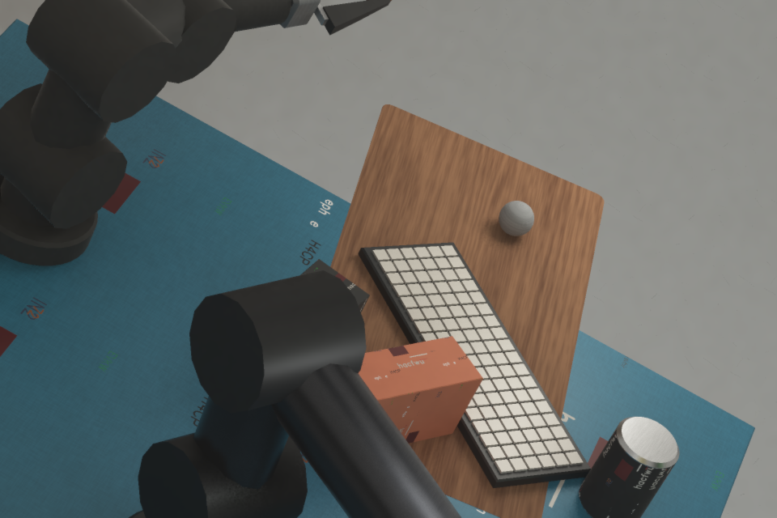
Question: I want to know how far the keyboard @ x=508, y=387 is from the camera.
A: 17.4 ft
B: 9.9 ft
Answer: B

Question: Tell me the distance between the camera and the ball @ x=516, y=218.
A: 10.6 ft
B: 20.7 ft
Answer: A

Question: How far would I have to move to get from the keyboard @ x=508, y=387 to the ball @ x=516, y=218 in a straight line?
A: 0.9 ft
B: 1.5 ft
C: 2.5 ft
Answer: A

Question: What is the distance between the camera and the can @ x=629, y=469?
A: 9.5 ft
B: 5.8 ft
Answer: A

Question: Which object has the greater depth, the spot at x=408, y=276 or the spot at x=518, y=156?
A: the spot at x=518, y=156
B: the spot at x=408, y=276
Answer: A

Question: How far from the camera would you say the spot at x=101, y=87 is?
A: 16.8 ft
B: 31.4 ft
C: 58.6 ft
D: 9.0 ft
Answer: D

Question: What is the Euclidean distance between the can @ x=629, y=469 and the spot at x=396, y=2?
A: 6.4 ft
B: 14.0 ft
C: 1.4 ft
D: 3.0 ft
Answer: A

